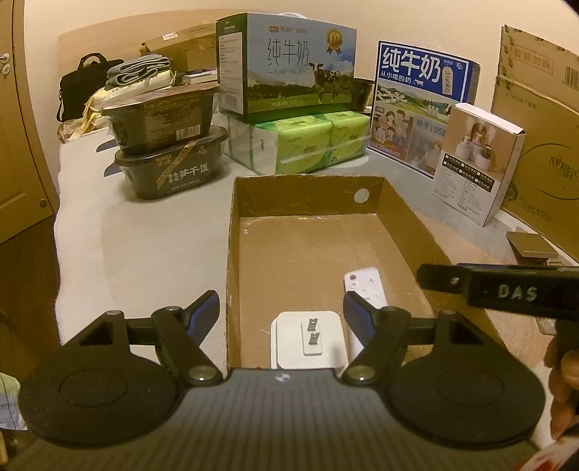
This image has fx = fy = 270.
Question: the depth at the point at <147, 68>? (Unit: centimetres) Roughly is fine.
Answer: About 80 cm.

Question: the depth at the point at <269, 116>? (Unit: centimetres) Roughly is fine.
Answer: About 46 cm.

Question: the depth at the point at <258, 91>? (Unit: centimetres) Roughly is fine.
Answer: About 42 cm.

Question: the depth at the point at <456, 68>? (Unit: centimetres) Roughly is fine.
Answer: About 37 cm.

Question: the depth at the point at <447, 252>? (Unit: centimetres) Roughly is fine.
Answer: About 34 cm.

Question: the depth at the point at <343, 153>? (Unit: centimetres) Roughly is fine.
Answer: About 54 cm.

